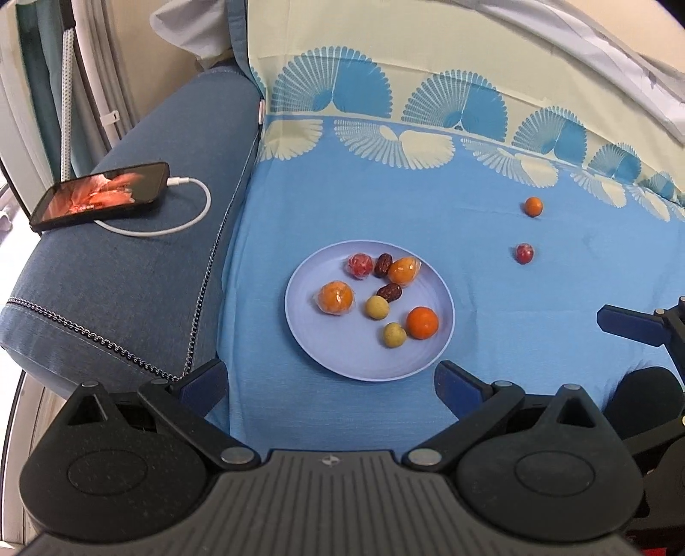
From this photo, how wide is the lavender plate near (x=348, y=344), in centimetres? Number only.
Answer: 19.4
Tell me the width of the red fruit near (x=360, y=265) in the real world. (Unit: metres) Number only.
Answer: 0.032
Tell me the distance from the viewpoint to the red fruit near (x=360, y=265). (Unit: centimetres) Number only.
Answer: 39.1
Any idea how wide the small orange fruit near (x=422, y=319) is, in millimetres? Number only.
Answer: 36
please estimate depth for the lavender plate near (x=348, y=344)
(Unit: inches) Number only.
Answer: 13.5
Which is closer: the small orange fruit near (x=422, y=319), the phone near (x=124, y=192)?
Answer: phone
